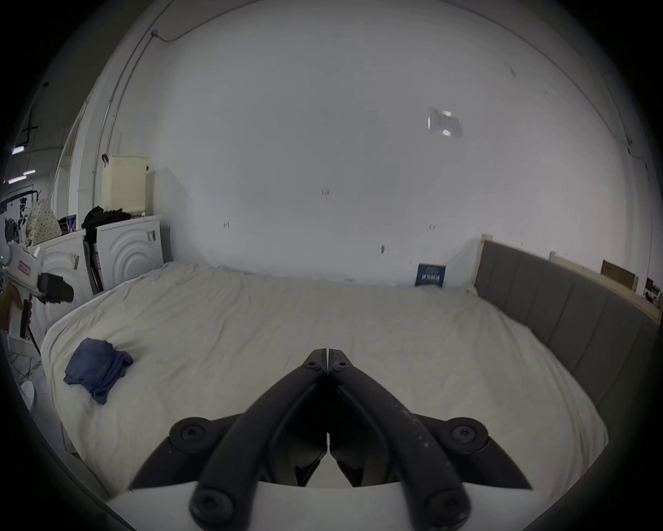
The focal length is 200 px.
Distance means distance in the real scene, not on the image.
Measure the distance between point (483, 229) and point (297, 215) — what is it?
1130mm

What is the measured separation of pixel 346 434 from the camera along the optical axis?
67 millimetres

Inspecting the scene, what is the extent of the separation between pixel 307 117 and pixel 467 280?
53.95 inches

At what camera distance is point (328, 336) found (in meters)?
0.56

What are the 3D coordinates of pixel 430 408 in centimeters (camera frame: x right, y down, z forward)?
(20.9, 30.0, 30.9)

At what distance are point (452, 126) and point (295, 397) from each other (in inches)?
53.42

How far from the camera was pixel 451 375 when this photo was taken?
0.39m

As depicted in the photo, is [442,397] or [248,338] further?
[248,338]

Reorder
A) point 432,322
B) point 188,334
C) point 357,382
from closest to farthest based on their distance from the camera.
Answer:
1. point 357,382
2. point 188,334
3. point 432,322

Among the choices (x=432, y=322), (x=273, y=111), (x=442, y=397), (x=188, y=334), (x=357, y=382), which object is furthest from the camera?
(x=273, y=111)

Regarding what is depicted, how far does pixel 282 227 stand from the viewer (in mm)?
1099

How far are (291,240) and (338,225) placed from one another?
0.937 ft

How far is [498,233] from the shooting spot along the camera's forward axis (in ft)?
3.07

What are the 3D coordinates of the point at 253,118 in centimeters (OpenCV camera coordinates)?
(-48.5, -91.3, 92.9)

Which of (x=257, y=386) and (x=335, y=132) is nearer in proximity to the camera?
(x=257, y=386)

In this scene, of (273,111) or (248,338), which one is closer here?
(248,338)

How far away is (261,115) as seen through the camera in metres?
0.92

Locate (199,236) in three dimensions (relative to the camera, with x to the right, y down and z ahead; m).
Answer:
(-0.950, -0.208, 1.188)

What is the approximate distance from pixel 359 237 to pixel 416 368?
0.76 metres

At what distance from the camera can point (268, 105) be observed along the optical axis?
35.25 inches

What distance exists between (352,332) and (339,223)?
25.48 inches

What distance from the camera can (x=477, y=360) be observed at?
0.42m

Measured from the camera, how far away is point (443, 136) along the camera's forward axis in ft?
2.77
